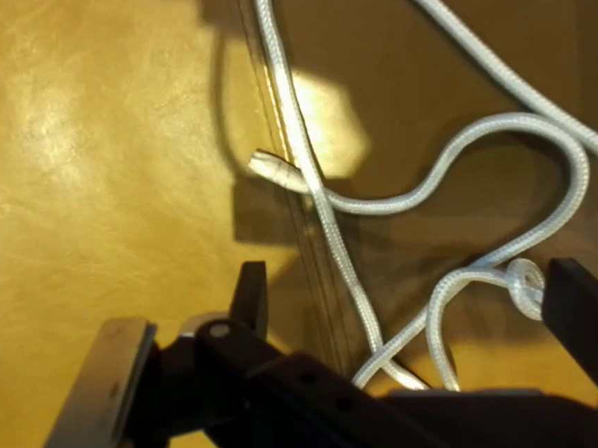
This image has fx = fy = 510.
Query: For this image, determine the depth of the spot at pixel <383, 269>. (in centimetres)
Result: 22.6 cm
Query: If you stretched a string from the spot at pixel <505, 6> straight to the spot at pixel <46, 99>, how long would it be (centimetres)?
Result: 19.3 cm
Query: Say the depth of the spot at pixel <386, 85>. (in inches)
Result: 8.0 in
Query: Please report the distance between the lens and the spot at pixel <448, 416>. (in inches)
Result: 3.5 in
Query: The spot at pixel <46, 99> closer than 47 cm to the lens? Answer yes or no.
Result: yes
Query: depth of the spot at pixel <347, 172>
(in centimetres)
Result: 21.7 cm
